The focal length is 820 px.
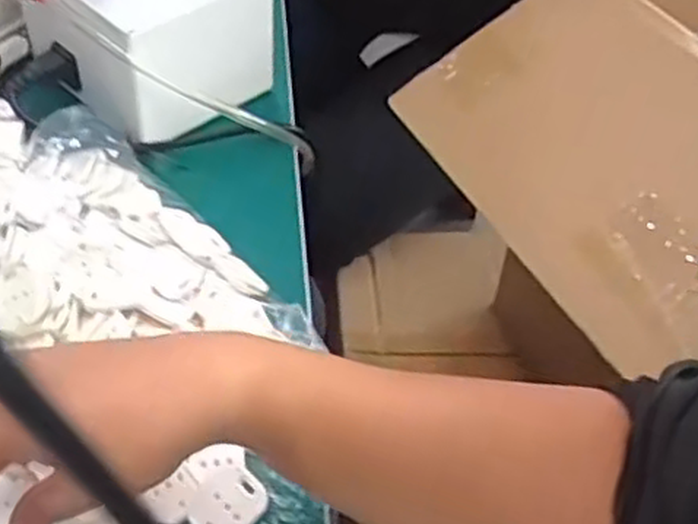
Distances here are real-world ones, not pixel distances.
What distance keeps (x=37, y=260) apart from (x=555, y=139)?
1.091 ft

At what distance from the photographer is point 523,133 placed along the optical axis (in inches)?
21.45

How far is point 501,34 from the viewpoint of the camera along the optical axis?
57.5cm

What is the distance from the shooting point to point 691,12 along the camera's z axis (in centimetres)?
71.1

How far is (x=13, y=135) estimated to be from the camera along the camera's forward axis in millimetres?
559

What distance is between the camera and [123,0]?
21.27 inches

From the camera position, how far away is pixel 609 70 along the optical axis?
53.9 cm

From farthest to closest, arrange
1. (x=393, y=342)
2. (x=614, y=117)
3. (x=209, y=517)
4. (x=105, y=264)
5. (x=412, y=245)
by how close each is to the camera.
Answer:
(x=412, y=245), (x=393, y=342), (x=614, y=117), (x=105, y=264), (x=209, y=517)

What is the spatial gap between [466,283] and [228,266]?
486 mm

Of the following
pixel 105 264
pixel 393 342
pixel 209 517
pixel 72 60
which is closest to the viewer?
pixel 209 517

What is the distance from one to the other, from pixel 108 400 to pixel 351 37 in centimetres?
73.2

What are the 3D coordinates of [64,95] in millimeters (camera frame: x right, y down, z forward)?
(-213, -125, 601)

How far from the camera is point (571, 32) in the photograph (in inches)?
21.66

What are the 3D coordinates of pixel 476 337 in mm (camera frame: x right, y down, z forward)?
(136, 81, 889)

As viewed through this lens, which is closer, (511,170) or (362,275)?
(511,170)

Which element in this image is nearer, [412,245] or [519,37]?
[519,37]

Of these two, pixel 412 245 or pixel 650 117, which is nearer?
pixel 650 117

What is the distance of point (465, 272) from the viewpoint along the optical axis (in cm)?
94.6

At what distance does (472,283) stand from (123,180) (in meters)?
0.499

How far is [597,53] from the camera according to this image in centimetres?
54.1

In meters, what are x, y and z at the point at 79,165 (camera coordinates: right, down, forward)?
(-0.185, -0.066, 0.550)

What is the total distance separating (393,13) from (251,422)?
0.694 meters

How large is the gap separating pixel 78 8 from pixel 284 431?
1.149 ft
